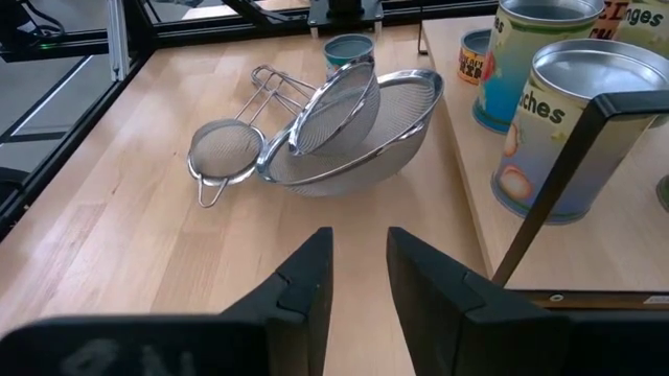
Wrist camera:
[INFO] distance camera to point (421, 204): 31.1 centimeters
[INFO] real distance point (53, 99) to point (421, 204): 256.4 centimeters
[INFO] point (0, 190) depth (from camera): 36.3 centimeters
